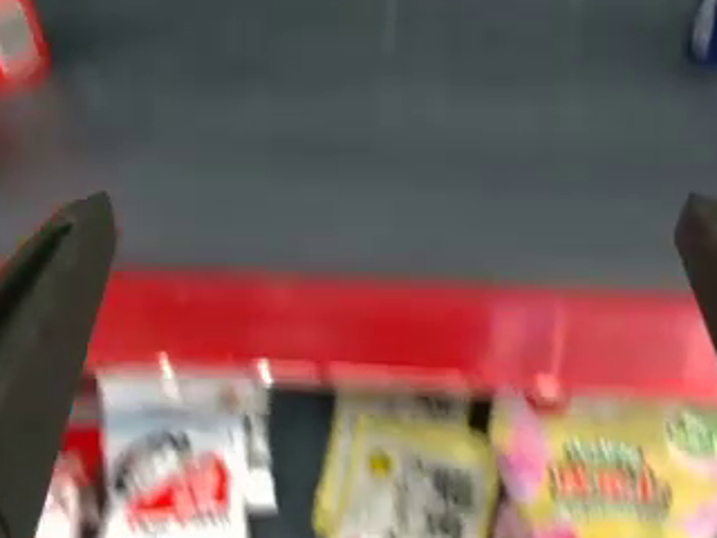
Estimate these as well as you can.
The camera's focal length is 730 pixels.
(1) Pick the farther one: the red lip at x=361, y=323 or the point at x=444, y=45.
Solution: point at x=444, y=45
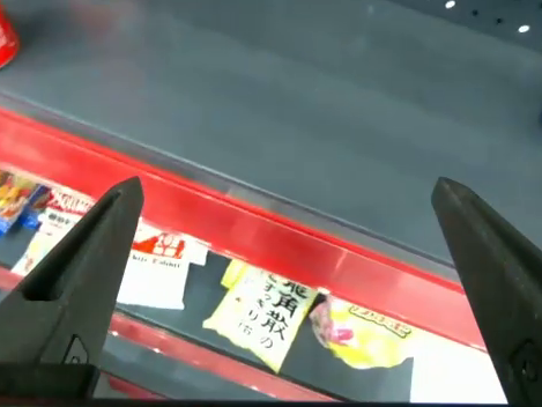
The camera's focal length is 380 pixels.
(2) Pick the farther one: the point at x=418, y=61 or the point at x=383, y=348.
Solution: point at x=383, y=348
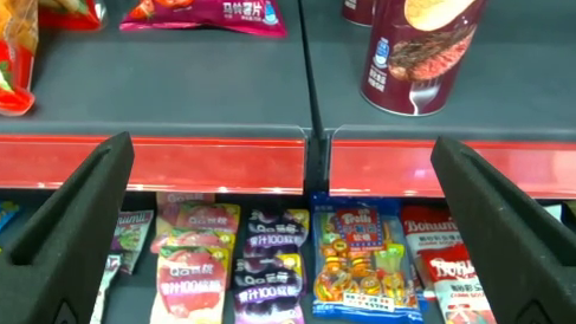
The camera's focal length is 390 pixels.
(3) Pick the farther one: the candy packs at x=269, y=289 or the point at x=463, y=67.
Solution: candy packs at x=269, y=289
